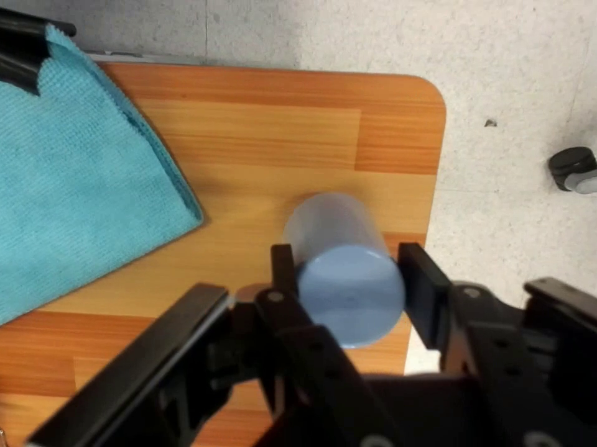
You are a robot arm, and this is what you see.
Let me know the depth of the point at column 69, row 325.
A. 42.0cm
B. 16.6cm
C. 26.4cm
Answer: C.
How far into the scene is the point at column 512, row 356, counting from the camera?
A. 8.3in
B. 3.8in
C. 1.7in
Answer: B.
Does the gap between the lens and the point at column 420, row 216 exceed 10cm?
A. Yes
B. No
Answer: A.
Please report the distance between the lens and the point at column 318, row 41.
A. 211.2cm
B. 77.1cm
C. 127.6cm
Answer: B.
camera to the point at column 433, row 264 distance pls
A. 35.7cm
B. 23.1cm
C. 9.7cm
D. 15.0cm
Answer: D.
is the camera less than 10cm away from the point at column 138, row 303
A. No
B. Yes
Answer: A.
